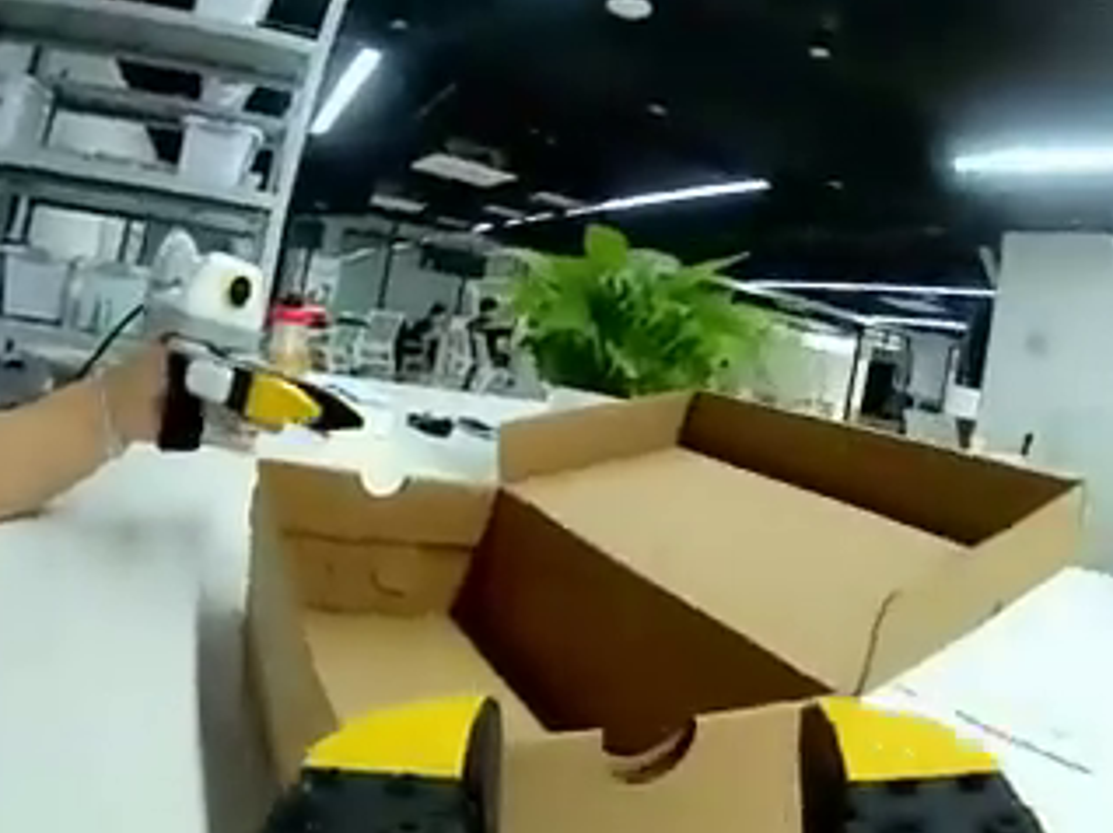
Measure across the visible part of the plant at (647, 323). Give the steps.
Actual size ≈ 32.3 cm
Edge pixels: (513, 287), (756, 353)
Size in the image = √((756 - 513)² + (353 - 287)²) = 252 px
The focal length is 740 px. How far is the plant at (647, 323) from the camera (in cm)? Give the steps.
Distance from the camera = focal length · actual size / size in the image = 740 · 32.3 / 252 = 94.8 cm
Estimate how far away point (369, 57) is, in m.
4.265
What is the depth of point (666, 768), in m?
0.165
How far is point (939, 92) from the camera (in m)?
3.430
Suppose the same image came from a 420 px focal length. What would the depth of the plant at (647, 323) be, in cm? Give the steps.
Distance from the camera = focal length · actual size / size in the image = 420 · 32.3 / 252 = 53.8 cm
